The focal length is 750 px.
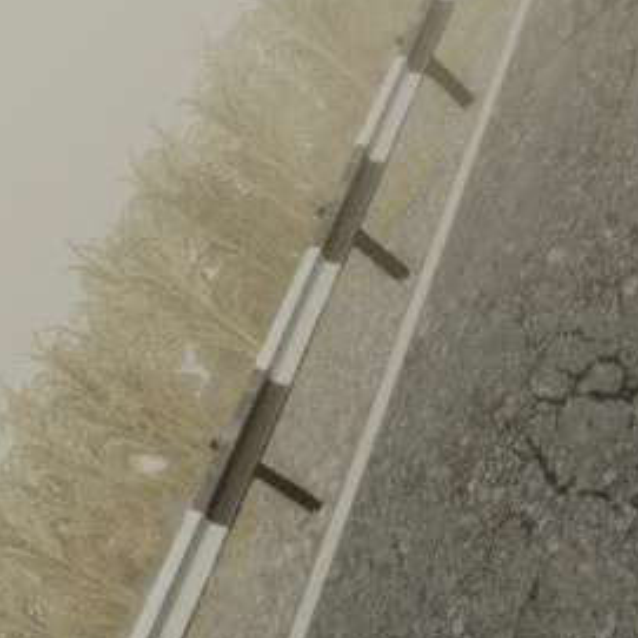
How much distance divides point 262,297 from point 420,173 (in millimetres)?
2035

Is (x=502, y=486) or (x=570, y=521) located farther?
(x=502, y=486)

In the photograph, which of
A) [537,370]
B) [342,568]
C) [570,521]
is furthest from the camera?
[342,568]

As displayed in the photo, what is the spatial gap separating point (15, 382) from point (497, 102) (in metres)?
17.9

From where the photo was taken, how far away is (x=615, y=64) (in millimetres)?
5301

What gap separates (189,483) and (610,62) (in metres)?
4.78

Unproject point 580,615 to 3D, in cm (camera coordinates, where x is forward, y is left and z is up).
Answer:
(314, -100, -116)

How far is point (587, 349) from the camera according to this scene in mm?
3962

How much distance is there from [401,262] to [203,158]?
6.60 meters

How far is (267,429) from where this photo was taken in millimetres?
4784

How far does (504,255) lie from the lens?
5.01 metres

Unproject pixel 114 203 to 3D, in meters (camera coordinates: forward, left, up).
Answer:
(25.65, 7.27, 4.05)

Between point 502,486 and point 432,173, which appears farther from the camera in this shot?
point 432,173

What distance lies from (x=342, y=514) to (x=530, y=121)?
3.17 metres

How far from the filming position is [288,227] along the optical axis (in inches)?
328

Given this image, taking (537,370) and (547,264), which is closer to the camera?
(537,370)

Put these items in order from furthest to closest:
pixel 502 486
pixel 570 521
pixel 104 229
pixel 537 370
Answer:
pixel 104 229, pixel 537 370, pixel 502 486, pixel 570 521

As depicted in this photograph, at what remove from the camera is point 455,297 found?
5184 millimetres

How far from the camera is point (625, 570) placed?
3.11 m

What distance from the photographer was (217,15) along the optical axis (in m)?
33.0

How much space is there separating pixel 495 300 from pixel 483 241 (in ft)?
2.17
